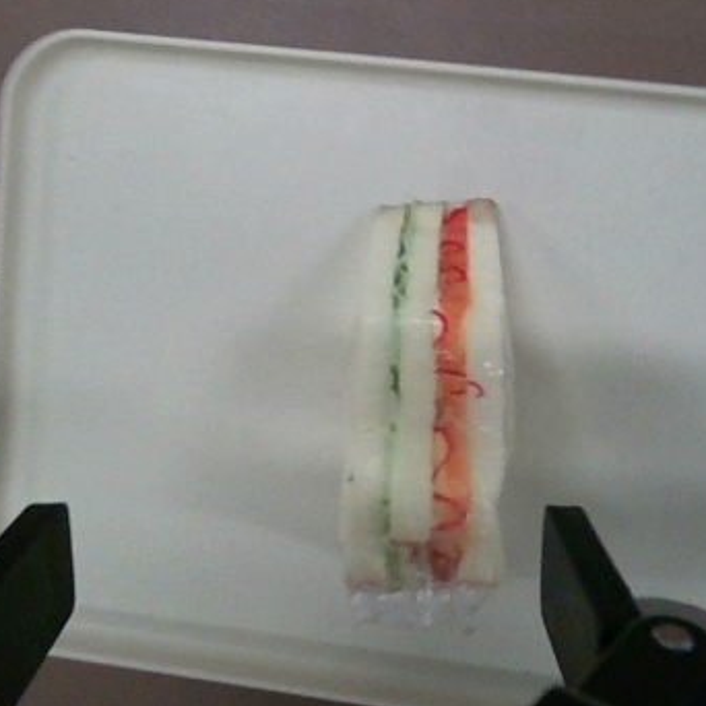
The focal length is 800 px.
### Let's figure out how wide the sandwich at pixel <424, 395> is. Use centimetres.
The physical width of the sandwich at pixel <424, 395> comes out to 5.4 cm.

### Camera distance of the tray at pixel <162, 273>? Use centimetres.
In camera coordinates, the tray at pixel <162, 273> has a depth of 32.9 cm.

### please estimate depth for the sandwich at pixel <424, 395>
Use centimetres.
The sandwich at pixel <424, 395> is at a depth of 26.5 cm.

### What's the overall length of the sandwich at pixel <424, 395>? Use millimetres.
At its longest, the sandwich at pixel <424, 395> measures roughly 140 mm.

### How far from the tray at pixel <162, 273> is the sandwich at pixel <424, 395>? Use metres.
Going straight from the sandwich at pixel <424, 395> to the tray at pixel <162, 273> covers 0.128 m.

